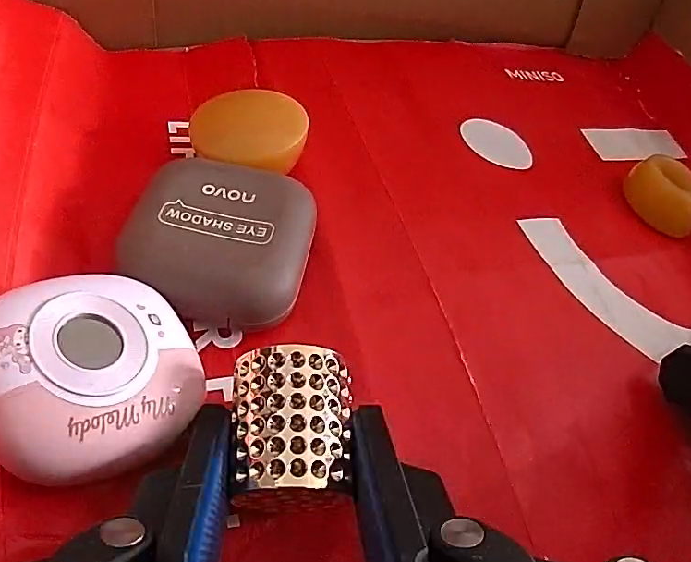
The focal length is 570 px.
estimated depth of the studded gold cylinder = 11 centimetres
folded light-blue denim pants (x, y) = not found
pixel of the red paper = (386, 206)
